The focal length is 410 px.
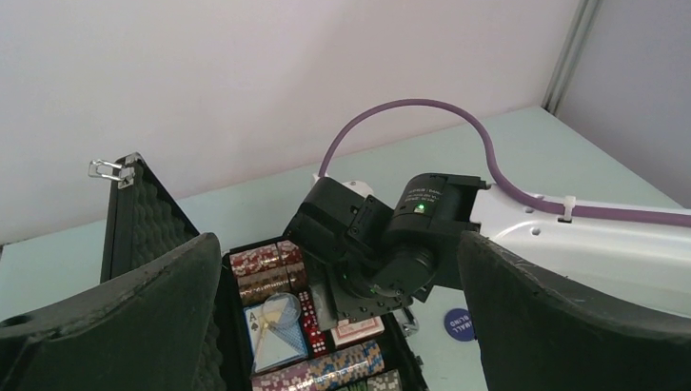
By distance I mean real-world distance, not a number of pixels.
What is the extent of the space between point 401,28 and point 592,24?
43.3 cm

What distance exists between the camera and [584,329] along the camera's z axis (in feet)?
0.235

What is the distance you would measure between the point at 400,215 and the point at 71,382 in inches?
10.14

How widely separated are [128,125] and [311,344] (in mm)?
431

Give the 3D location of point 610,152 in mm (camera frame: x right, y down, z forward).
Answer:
(565, -91, 869)

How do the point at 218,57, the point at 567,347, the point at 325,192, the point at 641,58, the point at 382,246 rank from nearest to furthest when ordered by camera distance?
the point at 567,347 → the point at 382,246 → the point at 325,192 → the point at 218,57 → the point at 641,58

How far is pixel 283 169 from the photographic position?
0.800 meters

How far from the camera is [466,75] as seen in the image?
32.40 inches

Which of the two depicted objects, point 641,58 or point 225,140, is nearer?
point 225,140

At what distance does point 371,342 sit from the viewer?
50.3 cm

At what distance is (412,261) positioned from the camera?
11.63 inches

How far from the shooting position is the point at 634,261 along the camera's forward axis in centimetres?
24.5

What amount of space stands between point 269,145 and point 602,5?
703 millimetres

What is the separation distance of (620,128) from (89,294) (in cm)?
98.2

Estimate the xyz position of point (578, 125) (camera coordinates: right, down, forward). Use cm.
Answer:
(53.0, -16.0, 92.8)

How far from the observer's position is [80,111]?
58.4cm

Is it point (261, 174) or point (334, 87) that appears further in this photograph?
point (261, 174)

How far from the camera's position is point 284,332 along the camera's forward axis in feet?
1.709

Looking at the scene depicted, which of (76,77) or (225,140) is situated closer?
(76,77)

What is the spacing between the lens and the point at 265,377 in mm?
465

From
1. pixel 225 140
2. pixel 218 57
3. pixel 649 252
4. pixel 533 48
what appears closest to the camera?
pixel 649 252

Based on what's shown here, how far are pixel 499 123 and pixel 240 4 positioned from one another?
0.602m

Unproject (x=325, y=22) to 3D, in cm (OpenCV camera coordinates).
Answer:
(-3.2, -27.1, 63.7)
